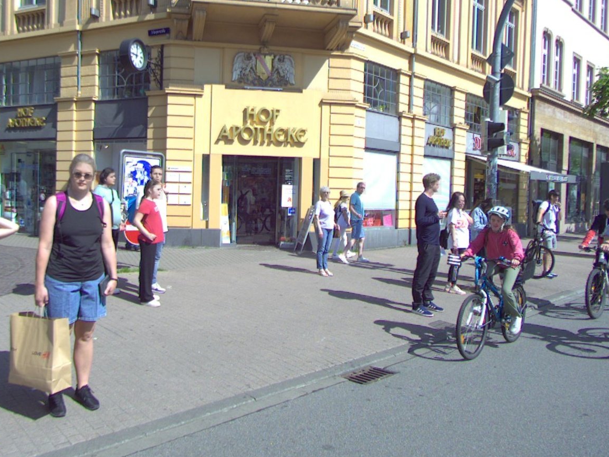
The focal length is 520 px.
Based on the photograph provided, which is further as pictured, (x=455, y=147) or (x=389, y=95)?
(x=455, y=147)

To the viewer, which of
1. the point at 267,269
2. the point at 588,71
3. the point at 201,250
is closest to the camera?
the point at 267,269

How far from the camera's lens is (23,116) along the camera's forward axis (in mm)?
14235

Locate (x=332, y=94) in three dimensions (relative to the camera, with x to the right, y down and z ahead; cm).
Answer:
(70, -338, 1376)

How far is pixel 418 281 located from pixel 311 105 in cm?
724

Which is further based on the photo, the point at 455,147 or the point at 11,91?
the point at 455,147

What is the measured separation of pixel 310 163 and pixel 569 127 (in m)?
17.8

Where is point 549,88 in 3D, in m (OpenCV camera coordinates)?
(10.29, -5.77, 23.66)

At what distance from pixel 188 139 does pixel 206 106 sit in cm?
94

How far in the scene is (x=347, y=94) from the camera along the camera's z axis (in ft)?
45.5

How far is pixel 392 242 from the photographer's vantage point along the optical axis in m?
15.7

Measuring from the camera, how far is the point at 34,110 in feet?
46.3

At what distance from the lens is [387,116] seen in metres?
15.4

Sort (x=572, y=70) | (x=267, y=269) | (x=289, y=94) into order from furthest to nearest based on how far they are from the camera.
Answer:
(x=572, y=70), (x=289, y=94), (x=267, y=269)

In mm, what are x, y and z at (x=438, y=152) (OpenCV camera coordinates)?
(4245, -2359, 17499)

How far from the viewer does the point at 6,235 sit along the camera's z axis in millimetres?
3247

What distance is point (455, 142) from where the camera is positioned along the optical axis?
1817 centimetres

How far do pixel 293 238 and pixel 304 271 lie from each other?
396 cm

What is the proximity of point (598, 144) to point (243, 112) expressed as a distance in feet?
78.8

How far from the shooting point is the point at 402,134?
15.9 meters

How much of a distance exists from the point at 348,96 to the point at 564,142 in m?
16.7

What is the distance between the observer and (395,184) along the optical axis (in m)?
16.0

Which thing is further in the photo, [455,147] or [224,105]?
[455,147]
